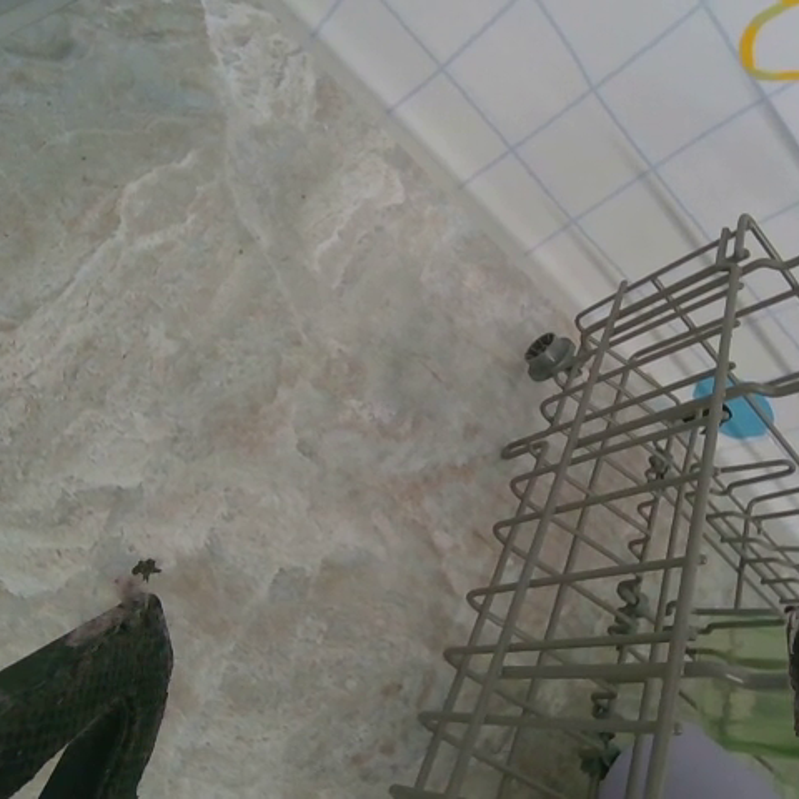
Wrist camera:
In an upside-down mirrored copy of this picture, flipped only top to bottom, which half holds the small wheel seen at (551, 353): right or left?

right

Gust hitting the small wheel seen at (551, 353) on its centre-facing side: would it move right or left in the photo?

right

